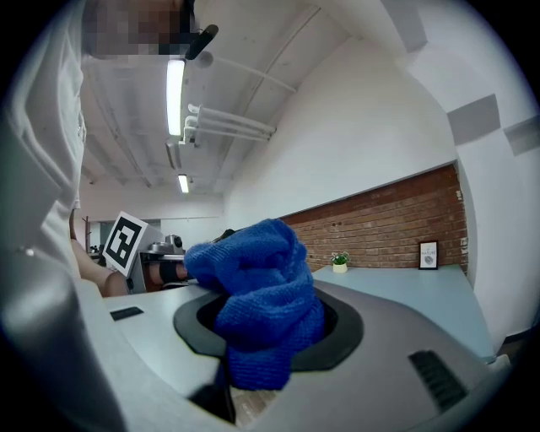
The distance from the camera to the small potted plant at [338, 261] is 1.030 meters.
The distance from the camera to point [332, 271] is 1.094 meters.
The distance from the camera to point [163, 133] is 1.923 meters.
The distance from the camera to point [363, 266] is 0.980 meters.
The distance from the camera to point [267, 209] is 2.121 meters.
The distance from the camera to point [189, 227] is 4.176 meters.
